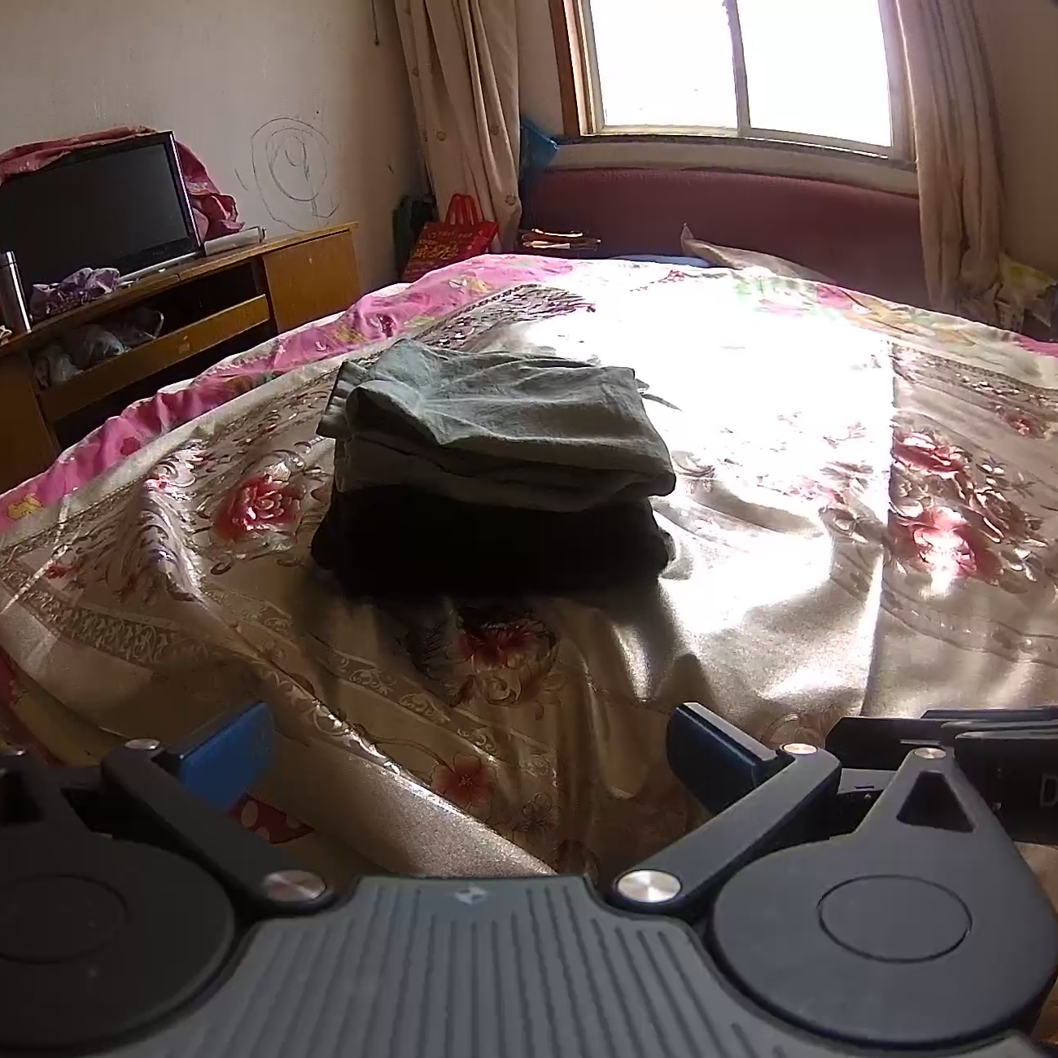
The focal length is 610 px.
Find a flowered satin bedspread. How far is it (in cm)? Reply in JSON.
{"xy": [886, 519], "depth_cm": 37.3}
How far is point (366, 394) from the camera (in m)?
0.312
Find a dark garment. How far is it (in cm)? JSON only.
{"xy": [403, 541], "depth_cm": 35.5}
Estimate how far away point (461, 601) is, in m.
0.360
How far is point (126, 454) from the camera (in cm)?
61.5
